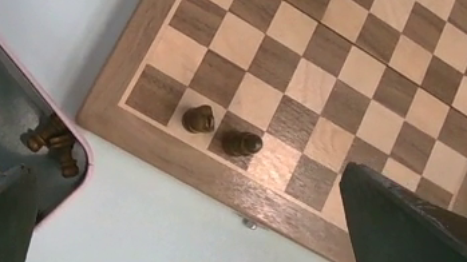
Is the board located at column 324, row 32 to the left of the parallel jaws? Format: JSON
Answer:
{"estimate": false}
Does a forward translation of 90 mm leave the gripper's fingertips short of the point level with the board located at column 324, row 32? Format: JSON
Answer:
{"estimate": true}
